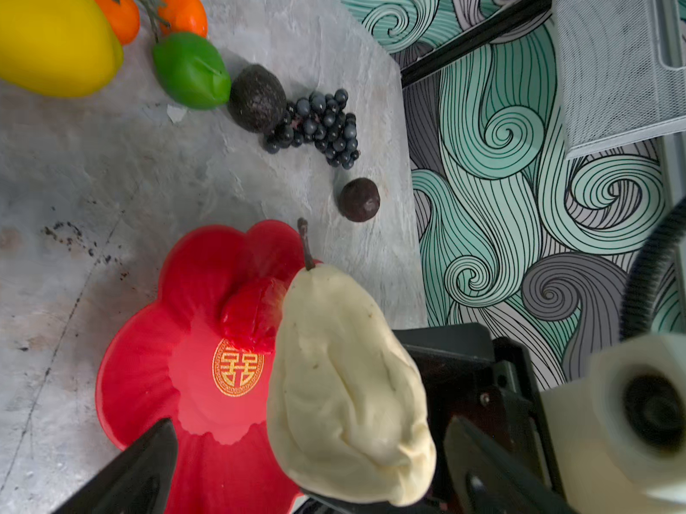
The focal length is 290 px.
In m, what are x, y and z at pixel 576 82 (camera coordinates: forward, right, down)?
(0.551, 0.395, -0.279)

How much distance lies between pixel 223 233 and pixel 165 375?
4.61 inches

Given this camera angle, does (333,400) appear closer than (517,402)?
Yes

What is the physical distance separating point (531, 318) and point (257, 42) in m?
0.689

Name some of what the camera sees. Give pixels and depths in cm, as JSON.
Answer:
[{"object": "pale pear", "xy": [346, 386], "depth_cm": 9.4}]

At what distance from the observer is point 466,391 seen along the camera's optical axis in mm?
160

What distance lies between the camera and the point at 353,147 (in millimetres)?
415

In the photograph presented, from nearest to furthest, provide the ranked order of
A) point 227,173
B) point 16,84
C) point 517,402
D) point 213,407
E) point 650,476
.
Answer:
1. point 650,476
2. point 517,402
3. point 16,84
4. point 213,407
5. point 227,173

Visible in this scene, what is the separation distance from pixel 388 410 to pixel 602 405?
69mm

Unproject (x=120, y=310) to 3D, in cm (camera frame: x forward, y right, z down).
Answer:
(20.1, -16.9, 3.8)

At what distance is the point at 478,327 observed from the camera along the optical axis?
155mm

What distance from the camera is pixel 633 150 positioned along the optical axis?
22.42 inches

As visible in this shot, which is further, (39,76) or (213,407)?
(213,407)

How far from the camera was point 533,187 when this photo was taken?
649 mm

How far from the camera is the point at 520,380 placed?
153 millimetres

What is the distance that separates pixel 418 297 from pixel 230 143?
0.501m

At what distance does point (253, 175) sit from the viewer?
32.2 cm

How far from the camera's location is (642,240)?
22.32 inches
